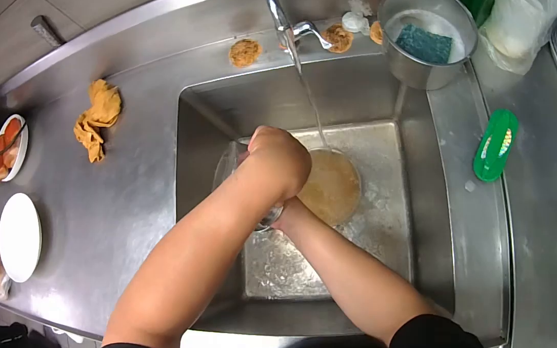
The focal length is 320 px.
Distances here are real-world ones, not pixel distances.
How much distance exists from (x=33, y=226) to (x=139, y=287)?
61.7 cm

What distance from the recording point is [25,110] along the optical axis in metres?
0.804

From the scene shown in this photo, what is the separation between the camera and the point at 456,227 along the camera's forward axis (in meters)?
0.474

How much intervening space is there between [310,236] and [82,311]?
2.014ft

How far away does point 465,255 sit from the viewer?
461 mm

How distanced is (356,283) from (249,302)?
22.98 inches

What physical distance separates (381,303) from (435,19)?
51.6cm

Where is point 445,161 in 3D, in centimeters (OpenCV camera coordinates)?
(29.3, -2.2, 49.8)

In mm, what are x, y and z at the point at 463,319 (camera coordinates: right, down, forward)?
(325, 249, 437)

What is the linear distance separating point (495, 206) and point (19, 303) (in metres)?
1.295

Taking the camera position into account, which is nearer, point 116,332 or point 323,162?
point 116,332

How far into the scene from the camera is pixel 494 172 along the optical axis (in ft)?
1.449

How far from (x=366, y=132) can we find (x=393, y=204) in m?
0.223

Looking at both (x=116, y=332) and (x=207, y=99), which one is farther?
(x=207, y=99)

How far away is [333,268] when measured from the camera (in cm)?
41.9

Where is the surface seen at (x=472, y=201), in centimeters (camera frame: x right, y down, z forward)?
(34.2, 4.7, 47.6)

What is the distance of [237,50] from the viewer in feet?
2.102

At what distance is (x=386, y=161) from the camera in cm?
87.8

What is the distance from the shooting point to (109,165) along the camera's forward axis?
2.201ft

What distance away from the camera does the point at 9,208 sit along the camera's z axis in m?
0.662
